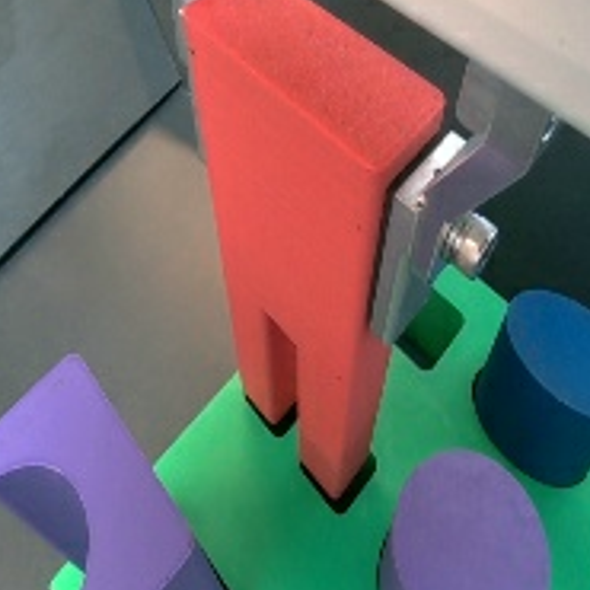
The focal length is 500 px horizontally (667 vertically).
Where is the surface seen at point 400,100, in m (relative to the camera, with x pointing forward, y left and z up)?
(0.106, -0.022, 0.031)

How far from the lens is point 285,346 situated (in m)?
0.204

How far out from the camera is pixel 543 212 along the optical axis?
278 mm

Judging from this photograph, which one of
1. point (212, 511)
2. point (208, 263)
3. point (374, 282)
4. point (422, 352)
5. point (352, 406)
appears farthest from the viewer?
point (208, 263)

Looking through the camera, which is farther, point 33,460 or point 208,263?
point 208,263

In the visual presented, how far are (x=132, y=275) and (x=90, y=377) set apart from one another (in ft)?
0.709

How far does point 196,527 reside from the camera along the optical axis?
0.217 meters

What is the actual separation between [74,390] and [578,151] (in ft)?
0.802

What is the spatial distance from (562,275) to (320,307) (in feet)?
0.682

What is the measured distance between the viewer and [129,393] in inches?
11.97

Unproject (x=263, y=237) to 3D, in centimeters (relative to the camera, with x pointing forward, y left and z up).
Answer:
(14.8, 1.0, 1.3)

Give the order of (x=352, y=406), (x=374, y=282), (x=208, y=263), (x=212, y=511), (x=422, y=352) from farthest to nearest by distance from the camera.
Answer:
(x=208, y=263), (x=422, y=352), (x=212, y=511), (x=352, y=406), (x=374, y=282)

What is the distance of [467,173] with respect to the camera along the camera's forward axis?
10.2 cm

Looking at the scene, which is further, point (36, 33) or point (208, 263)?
point (36, 33)

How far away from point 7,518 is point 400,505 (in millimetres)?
227

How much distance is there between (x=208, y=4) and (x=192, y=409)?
20.8 centimetres

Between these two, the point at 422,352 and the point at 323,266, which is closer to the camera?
the point at 323,266

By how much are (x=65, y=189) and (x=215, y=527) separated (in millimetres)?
256

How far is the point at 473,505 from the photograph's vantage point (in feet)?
0.549

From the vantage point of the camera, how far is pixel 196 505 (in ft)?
0.728

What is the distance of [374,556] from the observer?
20.9cm

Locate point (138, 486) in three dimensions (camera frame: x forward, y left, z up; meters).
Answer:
(0.123, 0.039, -0.036)

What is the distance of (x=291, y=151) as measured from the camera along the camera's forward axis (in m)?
0.116
